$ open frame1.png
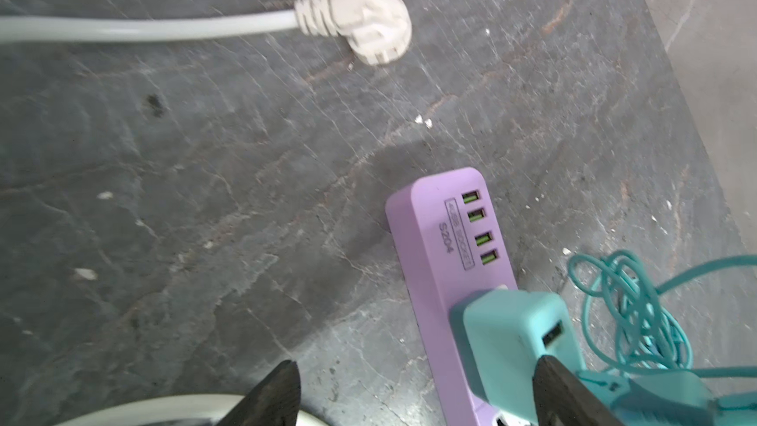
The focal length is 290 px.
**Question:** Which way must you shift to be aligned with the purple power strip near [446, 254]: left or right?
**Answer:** right

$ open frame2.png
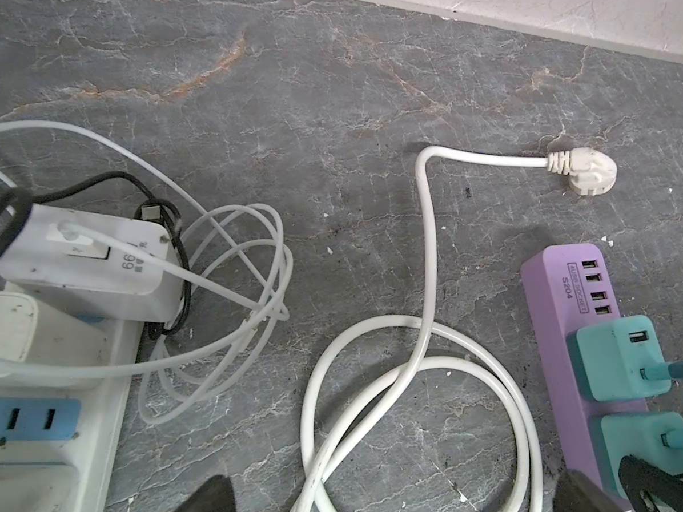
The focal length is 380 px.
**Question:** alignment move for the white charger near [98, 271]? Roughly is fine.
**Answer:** 110 mm left, 27 mm up

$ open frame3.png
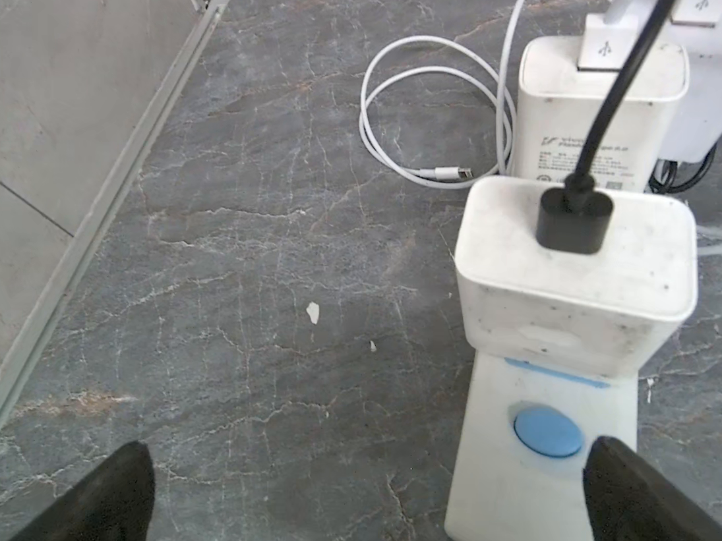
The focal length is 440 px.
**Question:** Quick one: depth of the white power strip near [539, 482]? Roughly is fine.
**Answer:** 132 mm

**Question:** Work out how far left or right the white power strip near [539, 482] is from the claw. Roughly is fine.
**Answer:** 51 mm right

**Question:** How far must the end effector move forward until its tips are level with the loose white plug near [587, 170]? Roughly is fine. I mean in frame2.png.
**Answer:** 243 mm

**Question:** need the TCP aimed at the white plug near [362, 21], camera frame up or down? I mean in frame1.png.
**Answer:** up

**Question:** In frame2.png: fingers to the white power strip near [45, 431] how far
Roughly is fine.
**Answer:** 165 mm

